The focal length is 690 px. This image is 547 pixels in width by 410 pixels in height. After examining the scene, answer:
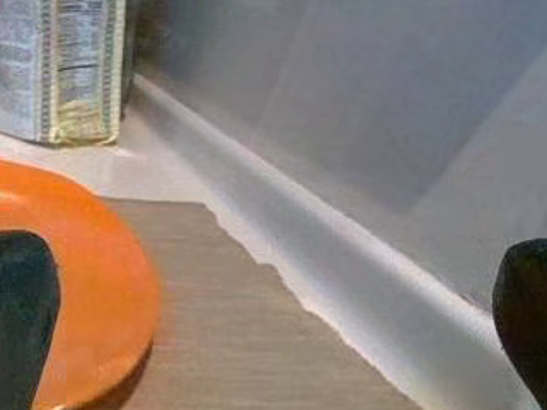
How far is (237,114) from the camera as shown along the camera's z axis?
0.438 m

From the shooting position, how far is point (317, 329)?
0.270 meters

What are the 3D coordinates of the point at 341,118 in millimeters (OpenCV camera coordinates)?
(32, -41, 323)

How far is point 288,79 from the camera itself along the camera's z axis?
37.7cm

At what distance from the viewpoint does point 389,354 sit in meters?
0.251

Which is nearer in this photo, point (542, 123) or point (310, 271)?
point (542, 123)

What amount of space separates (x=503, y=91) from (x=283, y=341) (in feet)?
0.384

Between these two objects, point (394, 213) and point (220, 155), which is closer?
point (394, 213)

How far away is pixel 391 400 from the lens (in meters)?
0.231

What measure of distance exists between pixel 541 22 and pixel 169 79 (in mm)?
395

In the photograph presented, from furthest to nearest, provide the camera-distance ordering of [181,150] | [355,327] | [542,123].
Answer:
[181,150] > [355,327] > [542,123]

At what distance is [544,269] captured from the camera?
0.299ft

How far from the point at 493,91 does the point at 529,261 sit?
0.155m

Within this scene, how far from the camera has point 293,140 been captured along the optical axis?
14.37 inches

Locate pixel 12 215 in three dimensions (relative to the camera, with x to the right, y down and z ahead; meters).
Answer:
(-0.112, 0.004, 0.286)

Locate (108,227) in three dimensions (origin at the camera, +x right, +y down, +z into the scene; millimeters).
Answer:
(-69, 9, 283)

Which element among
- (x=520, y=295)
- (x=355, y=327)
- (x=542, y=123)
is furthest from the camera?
(x=355, y=327)

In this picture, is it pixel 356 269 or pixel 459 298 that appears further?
pixel 356 269

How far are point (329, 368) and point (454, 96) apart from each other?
0.109 m

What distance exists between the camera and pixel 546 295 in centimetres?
9.1

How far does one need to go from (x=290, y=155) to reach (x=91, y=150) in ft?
0.571

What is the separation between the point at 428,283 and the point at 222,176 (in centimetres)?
19.6

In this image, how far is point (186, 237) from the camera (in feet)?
1.109
